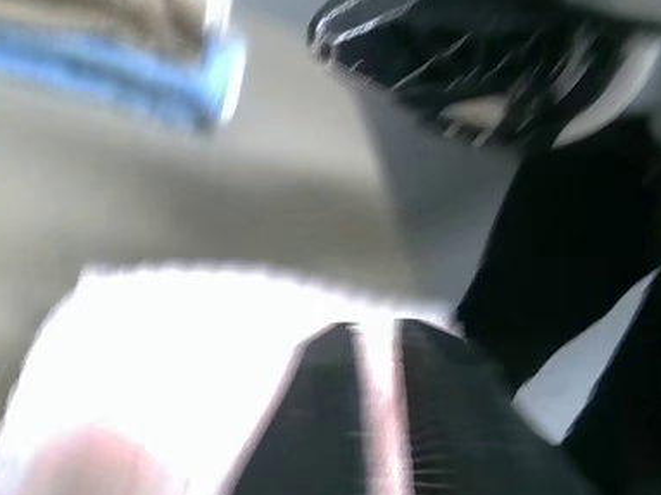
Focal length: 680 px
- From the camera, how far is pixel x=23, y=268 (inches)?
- 9.9in
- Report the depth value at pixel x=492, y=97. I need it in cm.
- 18.2cm
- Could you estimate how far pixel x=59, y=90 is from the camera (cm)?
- 37.5cm
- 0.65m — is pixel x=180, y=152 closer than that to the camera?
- yes
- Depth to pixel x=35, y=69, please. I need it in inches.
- 14.7in
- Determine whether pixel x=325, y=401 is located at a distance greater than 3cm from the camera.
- yes
